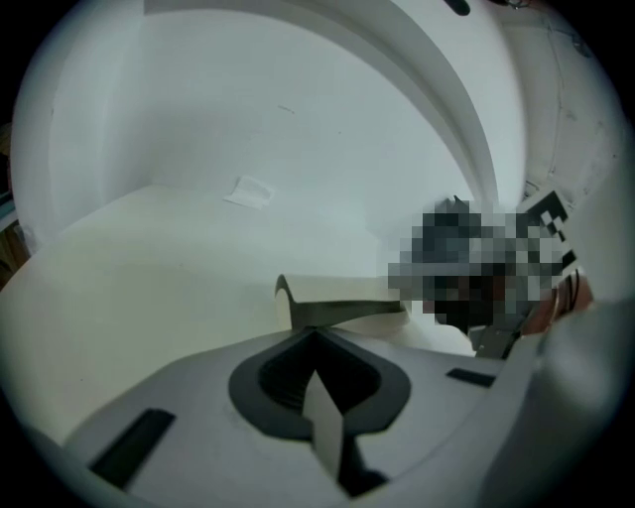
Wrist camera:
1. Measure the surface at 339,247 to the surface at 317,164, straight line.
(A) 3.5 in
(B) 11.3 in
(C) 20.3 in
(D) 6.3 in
(B) 11.3 in
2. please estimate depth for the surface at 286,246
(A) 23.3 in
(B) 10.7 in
(B) 10.7 in
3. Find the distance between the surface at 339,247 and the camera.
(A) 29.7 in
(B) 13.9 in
(B) 13.9 in
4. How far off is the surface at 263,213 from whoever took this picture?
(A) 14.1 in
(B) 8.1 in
(A) 14.1 in
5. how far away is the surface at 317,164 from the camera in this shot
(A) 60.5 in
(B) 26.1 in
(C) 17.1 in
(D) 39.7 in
(C) 17.1 in
